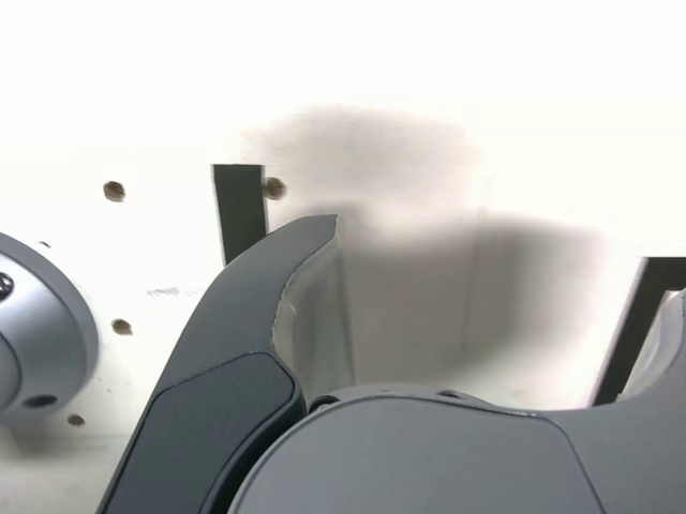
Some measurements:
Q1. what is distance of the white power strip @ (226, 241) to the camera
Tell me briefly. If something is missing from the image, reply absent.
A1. absent

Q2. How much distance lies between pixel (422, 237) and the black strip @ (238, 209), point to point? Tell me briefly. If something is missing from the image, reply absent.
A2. Somewhere around 79 millimetres.

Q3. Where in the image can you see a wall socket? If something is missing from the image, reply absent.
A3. absent

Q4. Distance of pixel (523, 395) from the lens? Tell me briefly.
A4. Somewhere near 224 millimetres.

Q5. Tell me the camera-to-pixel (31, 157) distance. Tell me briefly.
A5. 161 millimetres or so.

